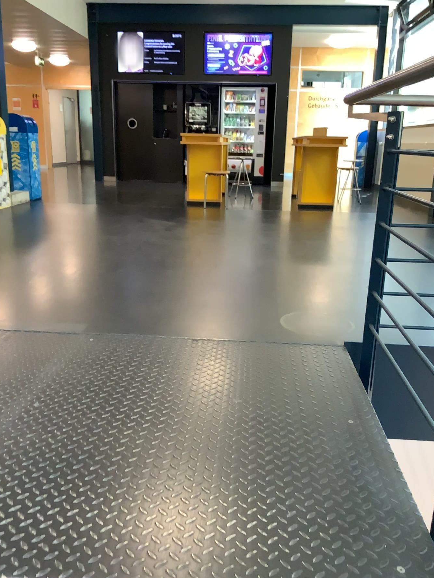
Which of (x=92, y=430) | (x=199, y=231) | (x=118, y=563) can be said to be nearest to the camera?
(x=118, y=563)

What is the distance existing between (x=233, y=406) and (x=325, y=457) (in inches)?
14.4

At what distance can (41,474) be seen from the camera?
1314 millimetres

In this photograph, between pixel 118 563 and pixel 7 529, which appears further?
pixel 7 529

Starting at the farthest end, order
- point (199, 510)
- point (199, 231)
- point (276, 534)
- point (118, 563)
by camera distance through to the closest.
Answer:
point (199, 231), point (199, 510), point (276, 534), point (118, 563)

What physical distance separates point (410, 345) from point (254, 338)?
643 mm

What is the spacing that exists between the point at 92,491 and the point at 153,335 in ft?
3.44

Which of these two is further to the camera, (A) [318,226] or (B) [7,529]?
(A) [318,226]

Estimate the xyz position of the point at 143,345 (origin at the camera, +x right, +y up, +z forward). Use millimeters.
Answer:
(-305, -234, 2154)

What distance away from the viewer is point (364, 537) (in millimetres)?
1121

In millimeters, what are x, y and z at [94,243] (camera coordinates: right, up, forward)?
(-965, 358, 4098)

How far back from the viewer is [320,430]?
154cm

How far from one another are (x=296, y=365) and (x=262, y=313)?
1.97 feet

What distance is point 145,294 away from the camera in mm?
2837

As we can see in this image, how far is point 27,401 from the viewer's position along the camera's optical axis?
1.67 metres

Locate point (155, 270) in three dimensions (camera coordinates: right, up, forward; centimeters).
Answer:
(-40, 12, 335)

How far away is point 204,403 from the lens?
169 cm

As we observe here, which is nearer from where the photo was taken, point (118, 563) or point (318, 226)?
point (118, 563)

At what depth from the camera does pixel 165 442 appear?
146cm

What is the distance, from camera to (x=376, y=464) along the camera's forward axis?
1398 mm

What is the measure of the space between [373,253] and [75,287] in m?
1.70

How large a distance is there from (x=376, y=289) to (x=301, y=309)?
26.8 inches

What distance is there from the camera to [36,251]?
3.80 m
